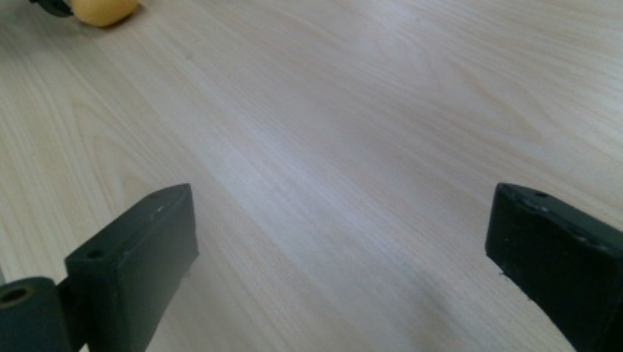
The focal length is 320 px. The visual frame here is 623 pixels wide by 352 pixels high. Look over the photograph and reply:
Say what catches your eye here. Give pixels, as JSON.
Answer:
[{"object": "soap", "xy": [103, 8]}]

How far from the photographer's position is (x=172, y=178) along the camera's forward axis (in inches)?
6.75

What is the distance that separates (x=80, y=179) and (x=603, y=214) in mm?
263

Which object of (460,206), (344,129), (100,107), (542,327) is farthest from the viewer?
(100,107)

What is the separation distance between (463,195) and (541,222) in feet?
0.271

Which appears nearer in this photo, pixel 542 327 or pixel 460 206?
pixel 542 327

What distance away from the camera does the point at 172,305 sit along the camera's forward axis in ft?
0.453

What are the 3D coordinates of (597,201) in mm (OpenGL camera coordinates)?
(132, -12, -146)

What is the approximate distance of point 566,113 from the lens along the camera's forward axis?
0.561 feet

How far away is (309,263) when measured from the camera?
0.470ft

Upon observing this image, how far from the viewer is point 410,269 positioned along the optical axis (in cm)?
13.8

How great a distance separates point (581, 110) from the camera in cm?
17.1

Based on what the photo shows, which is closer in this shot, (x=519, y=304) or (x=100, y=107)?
(x=519, y=304)

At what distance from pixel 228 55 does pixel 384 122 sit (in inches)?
4.65

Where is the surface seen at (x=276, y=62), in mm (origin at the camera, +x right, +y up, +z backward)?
(-22, 75, -210)

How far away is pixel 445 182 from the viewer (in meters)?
0.157

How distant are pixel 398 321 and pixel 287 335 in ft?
0.149

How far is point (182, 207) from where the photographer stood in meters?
0.083
